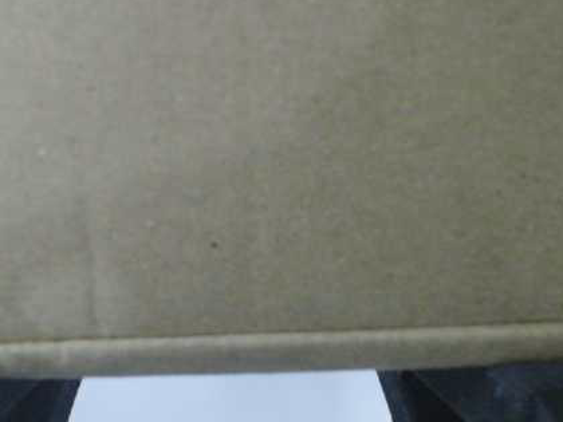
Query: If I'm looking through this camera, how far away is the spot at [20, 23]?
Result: Approximately 87 mm.
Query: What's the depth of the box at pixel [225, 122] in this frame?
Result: Approximately 91 mm.
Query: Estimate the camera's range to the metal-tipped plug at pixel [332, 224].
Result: This image doesn't seem to have a metal-tipped plug in it.
